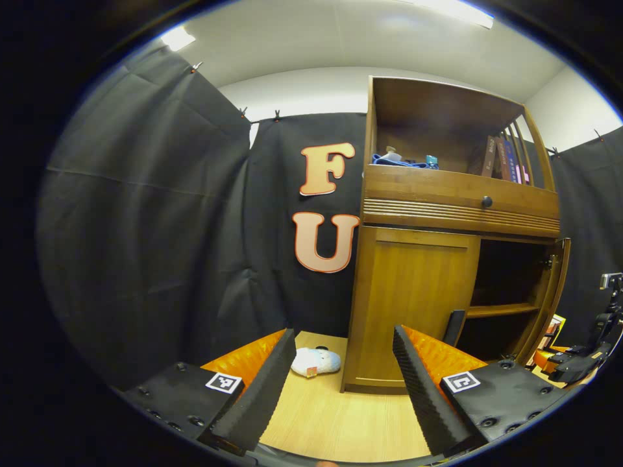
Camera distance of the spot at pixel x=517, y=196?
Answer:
23.9 centimeters
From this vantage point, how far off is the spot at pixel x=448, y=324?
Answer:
28.7 centimeters
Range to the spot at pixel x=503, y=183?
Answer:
25.1 centimeters
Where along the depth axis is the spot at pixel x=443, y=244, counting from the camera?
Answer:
29.6 centimeters
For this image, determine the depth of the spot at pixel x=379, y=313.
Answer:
33.2 centimeters
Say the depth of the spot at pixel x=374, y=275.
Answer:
33.3 centimeters
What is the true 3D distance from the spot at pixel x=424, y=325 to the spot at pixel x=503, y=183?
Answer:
34.4 centimeters
